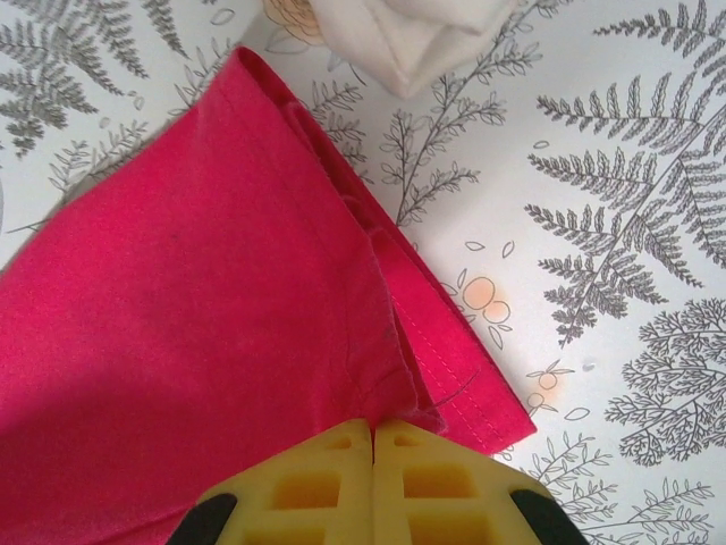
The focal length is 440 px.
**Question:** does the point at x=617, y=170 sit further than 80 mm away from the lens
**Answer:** Yes

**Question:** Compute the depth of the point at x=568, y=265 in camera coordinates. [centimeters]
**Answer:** It's 16.3 cm away.

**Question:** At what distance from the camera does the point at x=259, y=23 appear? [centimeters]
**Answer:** Close to 16.3 cm.

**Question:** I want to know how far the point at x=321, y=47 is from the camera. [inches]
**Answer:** 6.4 in, roughly.

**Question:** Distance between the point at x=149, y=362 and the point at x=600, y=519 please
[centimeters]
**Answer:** Around 19.0 cm.

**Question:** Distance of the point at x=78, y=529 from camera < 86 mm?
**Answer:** No

